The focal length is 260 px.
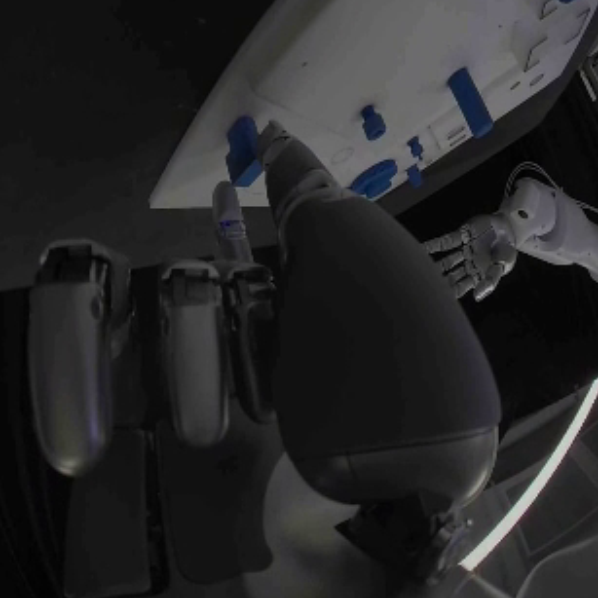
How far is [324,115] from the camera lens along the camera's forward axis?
132 millimetres

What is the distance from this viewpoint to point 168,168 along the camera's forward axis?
0.470ft

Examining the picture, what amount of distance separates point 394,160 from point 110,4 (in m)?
0.306

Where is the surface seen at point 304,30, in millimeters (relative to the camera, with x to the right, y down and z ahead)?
(3, -80, 75)

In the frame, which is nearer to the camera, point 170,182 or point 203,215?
point 170,182

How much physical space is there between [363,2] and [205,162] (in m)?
0.121

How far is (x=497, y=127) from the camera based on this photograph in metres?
0.347

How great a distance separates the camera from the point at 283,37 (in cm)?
8.1

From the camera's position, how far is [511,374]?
0.944 meters

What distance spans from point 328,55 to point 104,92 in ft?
0.335

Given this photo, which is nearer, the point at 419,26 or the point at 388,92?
the point at 419,26

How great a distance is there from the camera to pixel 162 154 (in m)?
0.135

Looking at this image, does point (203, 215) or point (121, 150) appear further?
point (203, 215)

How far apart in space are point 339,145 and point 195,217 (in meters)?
0.141

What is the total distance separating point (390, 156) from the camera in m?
0.273

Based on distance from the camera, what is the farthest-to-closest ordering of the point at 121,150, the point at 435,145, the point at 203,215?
1. the point at 435,145
2. the point at 203,215
3. the point at 121,150

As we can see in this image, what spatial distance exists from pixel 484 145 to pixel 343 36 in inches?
20.36

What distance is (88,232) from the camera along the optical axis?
16.5 cm

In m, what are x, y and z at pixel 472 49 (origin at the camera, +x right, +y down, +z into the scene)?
(0.114, -0.120, 0.112)

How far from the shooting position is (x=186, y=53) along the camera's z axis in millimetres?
84

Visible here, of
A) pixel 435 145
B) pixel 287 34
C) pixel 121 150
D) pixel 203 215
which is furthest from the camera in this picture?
pixel 435 145

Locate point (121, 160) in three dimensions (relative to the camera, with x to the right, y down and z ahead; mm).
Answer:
(-104, -60, 121)
